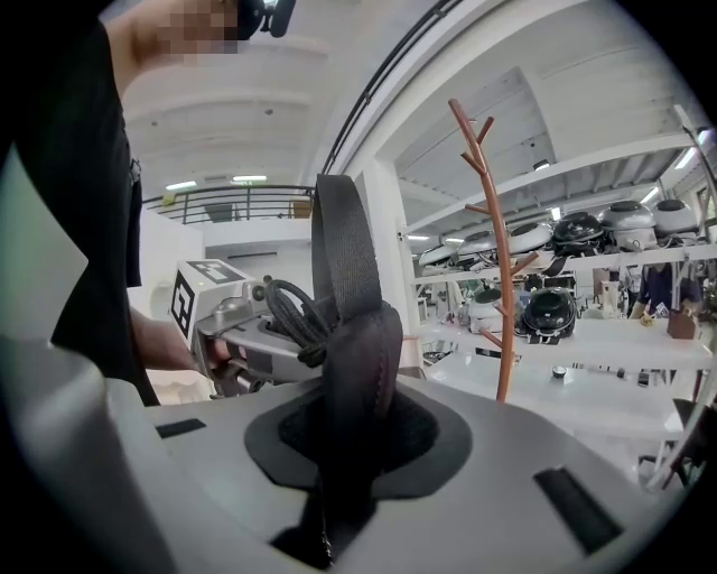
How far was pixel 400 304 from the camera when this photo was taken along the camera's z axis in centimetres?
175.5

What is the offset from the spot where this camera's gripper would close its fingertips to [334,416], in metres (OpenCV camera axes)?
(-0.006, 0.015, -0.028)

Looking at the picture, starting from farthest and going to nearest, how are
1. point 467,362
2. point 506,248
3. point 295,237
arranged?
point 295,237
point 467,362
point 506,248

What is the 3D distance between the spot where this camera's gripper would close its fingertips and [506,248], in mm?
613

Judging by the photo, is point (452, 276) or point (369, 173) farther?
point (369, 173)

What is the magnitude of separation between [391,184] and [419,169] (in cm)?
119.0

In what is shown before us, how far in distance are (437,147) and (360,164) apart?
3.785ft

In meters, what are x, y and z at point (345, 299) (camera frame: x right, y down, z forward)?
(-0.006, 0.005, 0.085)

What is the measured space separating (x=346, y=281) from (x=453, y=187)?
413.4 centimetres

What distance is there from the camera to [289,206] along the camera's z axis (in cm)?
438.5

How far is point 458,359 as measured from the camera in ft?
6.030

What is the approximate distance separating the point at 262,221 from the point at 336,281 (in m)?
4.967

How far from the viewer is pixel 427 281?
142.7cm

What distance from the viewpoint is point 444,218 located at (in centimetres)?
124.9

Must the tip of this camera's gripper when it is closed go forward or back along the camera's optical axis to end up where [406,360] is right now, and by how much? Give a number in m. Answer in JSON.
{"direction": "forward", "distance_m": 1.729}

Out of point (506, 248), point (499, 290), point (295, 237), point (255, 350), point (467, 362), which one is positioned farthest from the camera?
point (295, 237)

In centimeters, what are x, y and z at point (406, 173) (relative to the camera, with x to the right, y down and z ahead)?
(82.1, -201.2, 250.4)

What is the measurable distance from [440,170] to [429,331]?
2.726m

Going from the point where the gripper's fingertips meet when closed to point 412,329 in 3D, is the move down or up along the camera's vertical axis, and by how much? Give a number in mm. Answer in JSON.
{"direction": "down", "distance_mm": 371}

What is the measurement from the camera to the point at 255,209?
404.5 cm

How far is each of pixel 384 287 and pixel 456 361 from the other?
1.274 m

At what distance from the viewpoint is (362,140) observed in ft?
5.911

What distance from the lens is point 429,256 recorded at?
1.511m

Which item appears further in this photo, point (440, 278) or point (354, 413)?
point (440, 278)

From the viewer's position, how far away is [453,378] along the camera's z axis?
1.493m

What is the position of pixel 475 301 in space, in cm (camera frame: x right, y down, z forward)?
(94.7, 8.4, 120.5)

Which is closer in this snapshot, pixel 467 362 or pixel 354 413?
pixel 354 413
